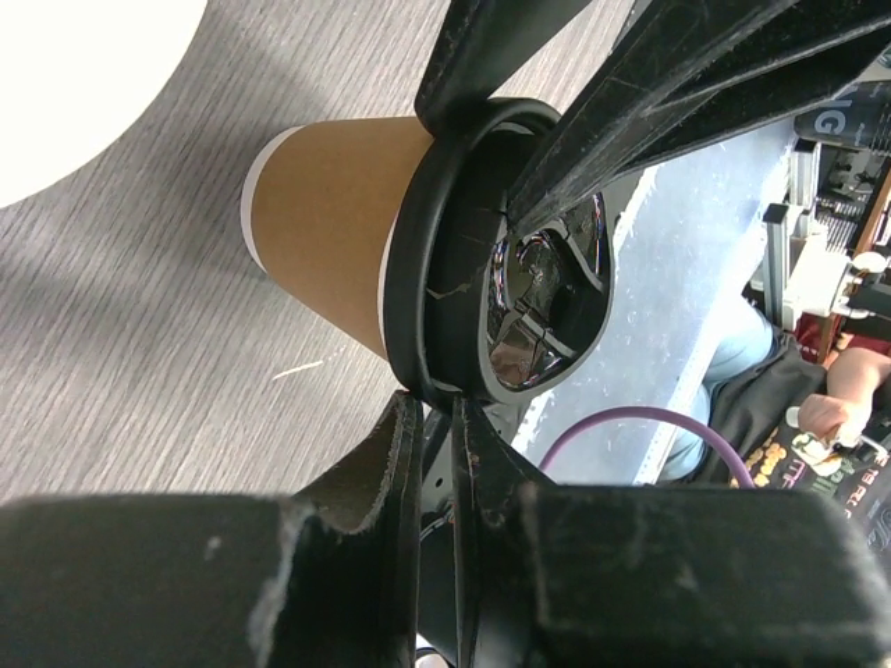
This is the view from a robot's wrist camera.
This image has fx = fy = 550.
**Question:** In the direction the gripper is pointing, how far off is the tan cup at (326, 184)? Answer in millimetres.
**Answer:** Approximately 44 millimetres.

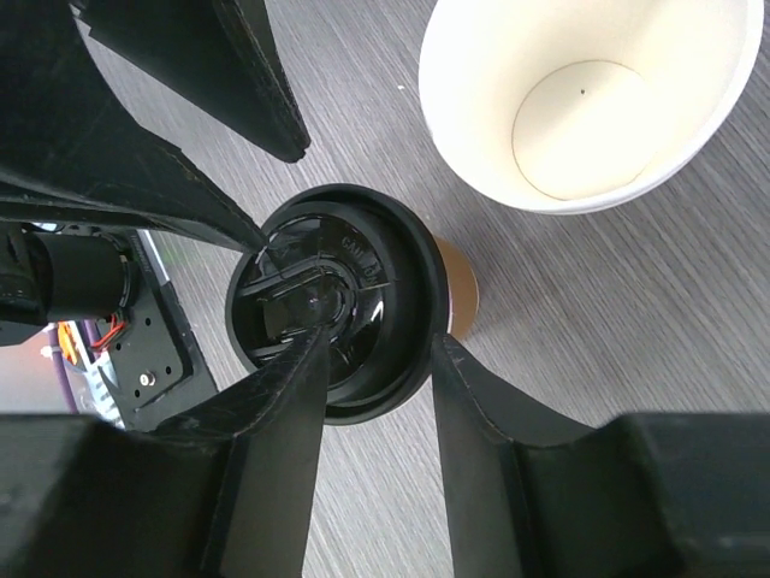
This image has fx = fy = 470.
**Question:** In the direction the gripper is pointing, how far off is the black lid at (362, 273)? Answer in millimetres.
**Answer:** Approximately 22 millimetres.

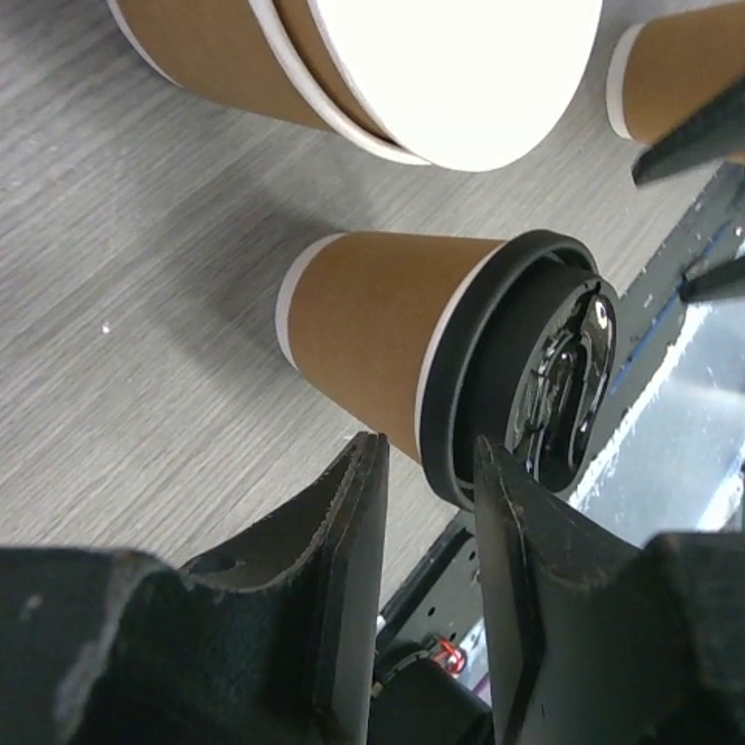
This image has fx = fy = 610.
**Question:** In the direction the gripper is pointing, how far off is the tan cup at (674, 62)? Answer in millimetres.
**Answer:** Approximately 237 millimetres.

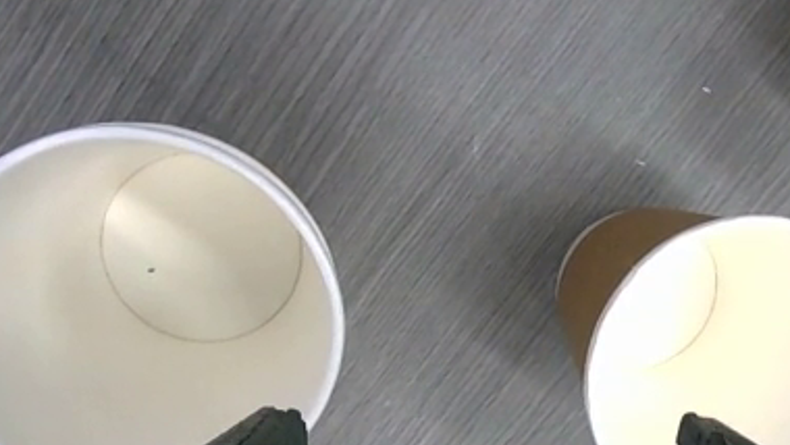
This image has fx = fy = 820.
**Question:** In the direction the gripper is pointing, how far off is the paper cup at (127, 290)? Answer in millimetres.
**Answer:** Approximately 93 millimetres.

